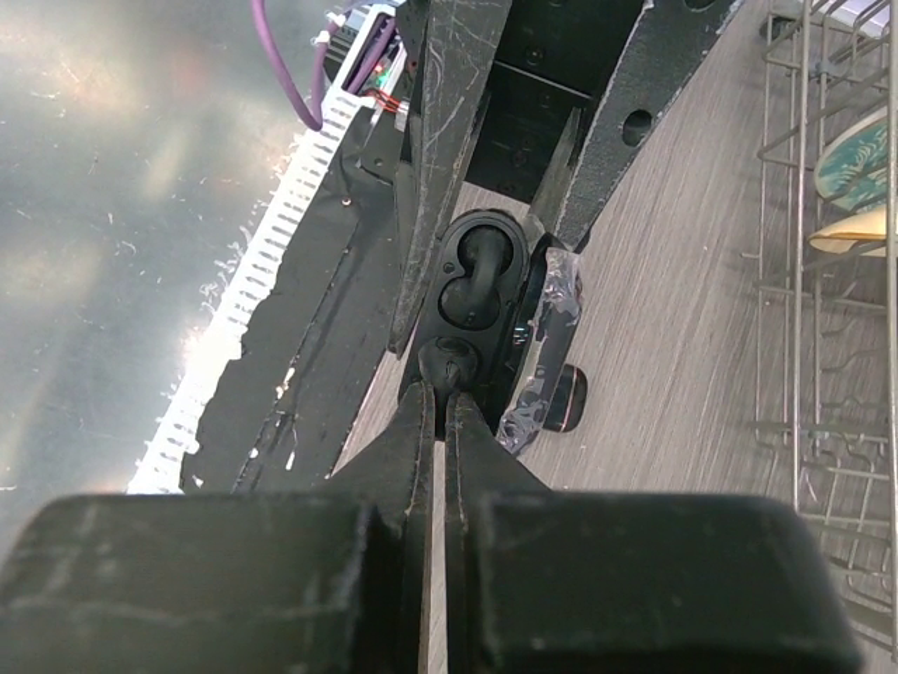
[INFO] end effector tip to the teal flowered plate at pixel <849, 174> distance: 0.426 m
